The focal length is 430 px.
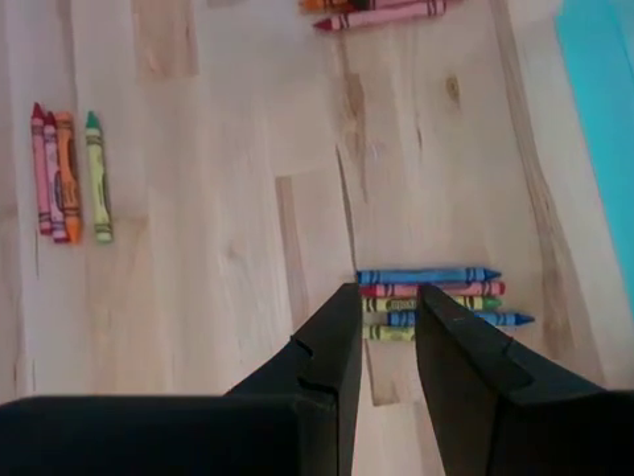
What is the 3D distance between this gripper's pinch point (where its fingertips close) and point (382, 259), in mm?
170

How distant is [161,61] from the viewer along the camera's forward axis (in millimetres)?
308

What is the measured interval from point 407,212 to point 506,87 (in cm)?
10.8

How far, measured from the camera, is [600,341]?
0.835 feet

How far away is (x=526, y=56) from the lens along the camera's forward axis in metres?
0.278

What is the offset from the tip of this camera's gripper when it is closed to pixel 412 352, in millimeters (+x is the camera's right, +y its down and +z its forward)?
(40, 54, 160)

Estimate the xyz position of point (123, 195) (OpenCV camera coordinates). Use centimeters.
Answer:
(-12.9, -2.9, 30.1)

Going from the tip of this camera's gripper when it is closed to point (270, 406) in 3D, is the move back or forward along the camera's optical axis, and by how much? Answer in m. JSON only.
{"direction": "back", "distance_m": 0.073}

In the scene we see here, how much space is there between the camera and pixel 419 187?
278mm

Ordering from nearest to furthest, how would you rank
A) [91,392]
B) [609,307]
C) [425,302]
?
[425,302]
[609,307]
[91,392]

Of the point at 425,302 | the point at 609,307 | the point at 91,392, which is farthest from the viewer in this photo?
the point at 91,392

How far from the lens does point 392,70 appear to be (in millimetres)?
288

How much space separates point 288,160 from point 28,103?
188mm

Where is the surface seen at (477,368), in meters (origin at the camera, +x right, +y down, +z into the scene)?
(0.026, 0.021, 0.066)

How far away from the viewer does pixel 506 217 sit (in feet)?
0.883

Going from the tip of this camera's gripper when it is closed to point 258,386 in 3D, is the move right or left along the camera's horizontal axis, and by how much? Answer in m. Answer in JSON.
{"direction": "left", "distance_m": 0.029}

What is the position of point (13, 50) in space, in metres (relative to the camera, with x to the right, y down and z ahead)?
(-0.213, -0.132, 0.321)

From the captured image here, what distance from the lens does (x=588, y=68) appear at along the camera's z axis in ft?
0.810

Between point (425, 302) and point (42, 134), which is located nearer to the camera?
point (425, 302)

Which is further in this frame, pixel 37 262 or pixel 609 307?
pixel 37 262

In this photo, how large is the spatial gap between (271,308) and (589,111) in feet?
0.785

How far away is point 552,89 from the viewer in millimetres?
274

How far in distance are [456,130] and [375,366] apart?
0.163 metres

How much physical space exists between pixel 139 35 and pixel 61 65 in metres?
0.059

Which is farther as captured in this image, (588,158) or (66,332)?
(66,332)

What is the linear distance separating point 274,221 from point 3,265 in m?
0.184

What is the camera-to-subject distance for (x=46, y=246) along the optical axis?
30.3cm
